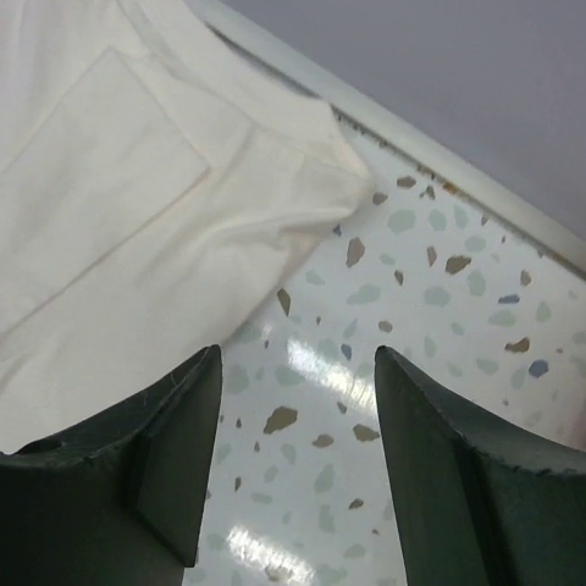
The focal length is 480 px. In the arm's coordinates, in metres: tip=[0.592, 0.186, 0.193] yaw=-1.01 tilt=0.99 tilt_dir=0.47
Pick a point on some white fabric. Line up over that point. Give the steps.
White fabric: pixel (114, 188)
Going straight down, the gripper lands at: (265, 354)
Error right in the picture ≈ -0.100 m
Error up in the picture ≈ 0.108 m
Picture right, in the arm's axes = (cos(yaw), sin(yaw)) = (cos(-1.01), sin(-1.01)) = (0.532, -0.847)
Picture up, in the arm's axes = (-sin(yaw), cos(yaw)) = (0.847, 0.532)
Move = error right * picture right + error up * picture up = -0.100 * (0.532, -0.847) + 0.108 * (0.847, 0.532) = (0.038, 0.142) m
New position = tip + move = (0.592, 0.186) + (0.038, 0.142) = (0.630, 0.328) m
Length of the move = sqrt(0.038^2 + 0.142^2) = 0.147 m
Lined up before the move (within 0.02 m)? 0.147 >= 0.02, so no
